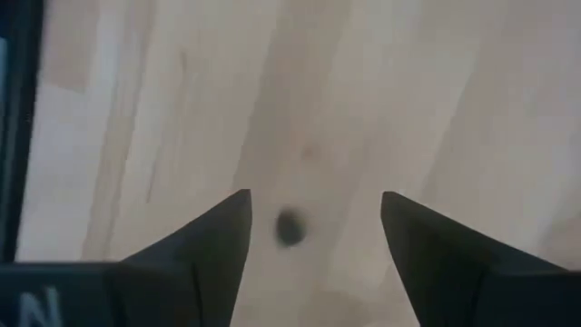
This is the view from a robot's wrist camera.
**Question:** Could you work out the distance between the surface at (215, 257) and the surface at (201, 138)? Use centimetres. No need to be exact. Answer in a sentence.
**Answer:** The vector from the surface at (215, 257) to the surface at (201, 138) has a length of 18 centimeters.

**Question:** Tell me the distance from the camera to the surface at (95, 136). Use centimetres. No need to be exact. Answer in a sentence.
**Answer:** In this image, the depth of the surface at (95, 136) is roughly 25 centimeters.

**Question:** Could you estimate how far the surface at (261, 160) is from the camera? Use centimetres. No need to be exact. Answer in a sentence.
**Answer:** The surface at (261, 160) lies at roughly 23 centimeters from the camera.

